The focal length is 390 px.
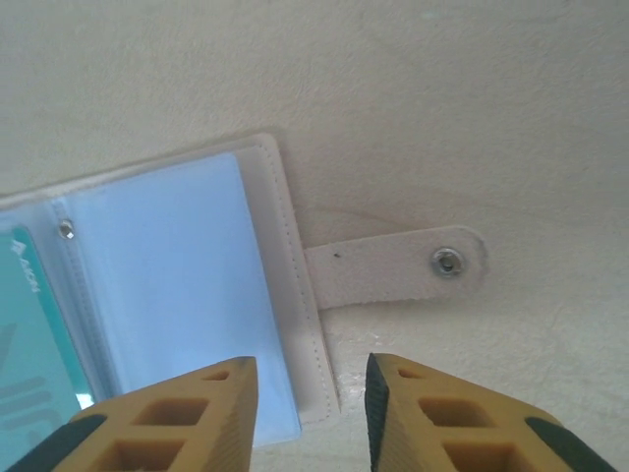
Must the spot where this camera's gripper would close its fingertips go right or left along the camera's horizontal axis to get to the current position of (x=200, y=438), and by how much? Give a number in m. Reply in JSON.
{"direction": "left", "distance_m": 0.018}

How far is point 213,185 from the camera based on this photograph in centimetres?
13.0

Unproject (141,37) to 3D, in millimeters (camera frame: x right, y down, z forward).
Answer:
(-58, -66, 130)

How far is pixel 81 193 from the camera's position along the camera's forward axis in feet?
0.44

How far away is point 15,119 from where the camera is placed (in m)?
0.13

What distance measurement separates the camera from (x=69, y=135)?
13.4cm

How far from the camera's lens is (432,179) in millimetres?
132

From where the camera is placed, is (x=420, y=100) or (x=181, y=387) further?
(x=420, y=100)

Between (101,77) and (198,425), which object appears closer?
(198,425)

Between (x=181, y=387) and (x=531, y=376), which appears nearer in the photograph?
(x=181, y=387)

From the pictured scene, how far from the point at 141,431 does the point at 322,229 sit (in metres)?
0.09

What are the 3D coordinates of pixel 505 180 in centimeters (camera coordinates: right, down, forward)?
(6.6, -1.8, 13.1)

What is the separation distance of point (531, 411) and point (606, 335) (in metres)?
0.10

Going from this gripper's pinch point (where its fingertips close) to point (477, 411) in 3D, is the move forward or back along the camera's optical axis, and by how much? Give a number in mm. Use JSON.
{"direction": "back", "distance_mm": 24}

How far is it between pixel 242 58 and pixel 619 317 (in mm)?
158

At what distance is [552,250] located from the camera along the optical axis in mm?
133

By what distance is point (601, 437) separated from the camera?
139 mm

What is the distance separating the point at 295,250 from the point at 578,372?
0.11 m

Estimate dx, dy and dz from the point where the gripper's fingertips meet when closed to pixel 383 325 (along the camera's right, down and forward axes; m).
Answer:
(0.025, -0.001, 0.043)

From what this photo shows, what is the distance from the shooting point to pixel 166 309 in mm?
134

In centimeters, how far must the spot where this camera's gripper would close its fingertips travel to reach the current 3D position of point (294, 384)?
5.2

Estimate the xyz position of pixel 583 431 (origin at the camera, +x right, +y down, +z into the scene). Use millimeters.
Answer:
(98, 71, 139)

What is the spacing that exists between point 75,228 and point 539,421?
0.467 ft

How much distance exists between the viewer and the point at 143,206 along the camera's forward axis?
0.13 metres

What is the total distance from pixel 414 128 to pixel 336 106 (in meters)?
0.03
